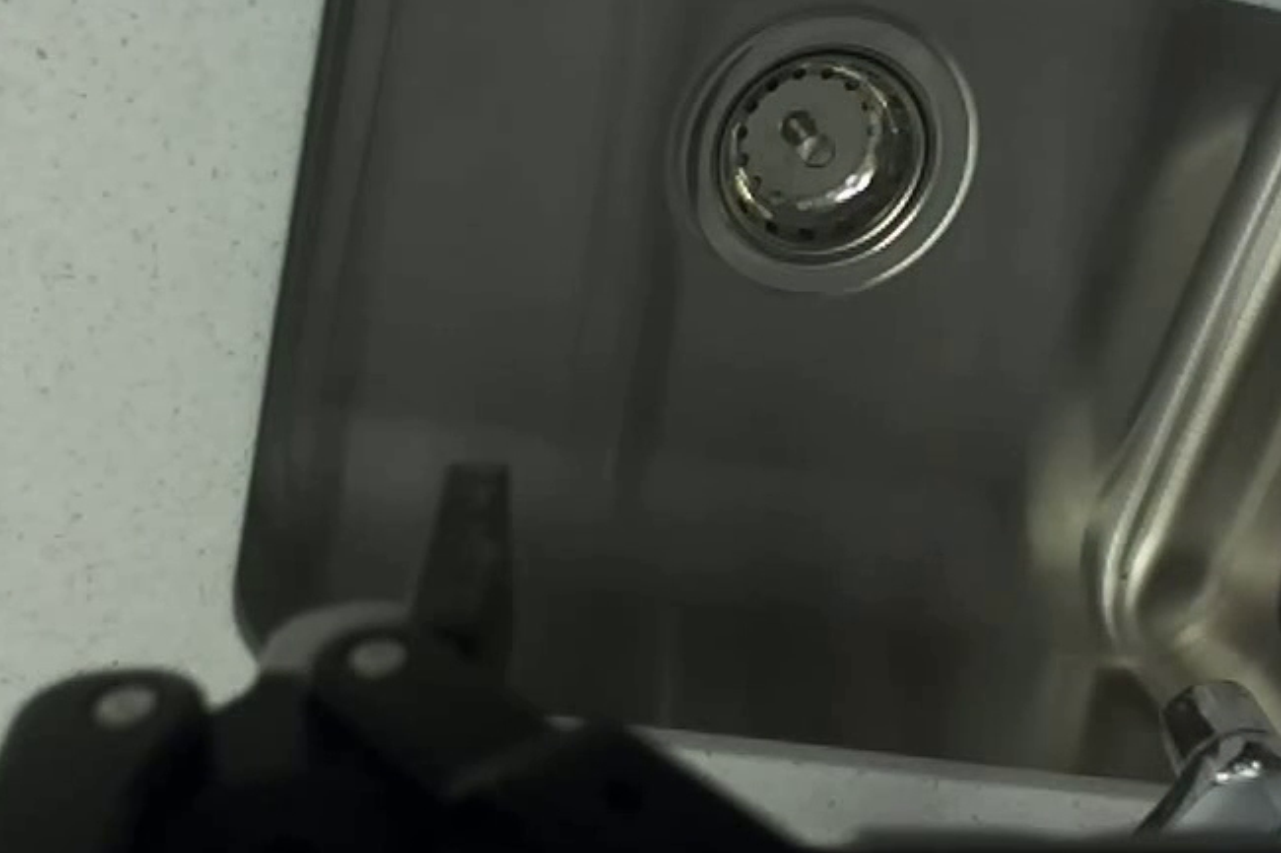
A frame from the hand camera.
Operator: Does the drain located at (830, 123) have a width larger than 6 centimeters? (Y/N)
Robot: Y
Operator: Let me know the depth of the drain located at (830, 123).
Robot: around 0.568 meters
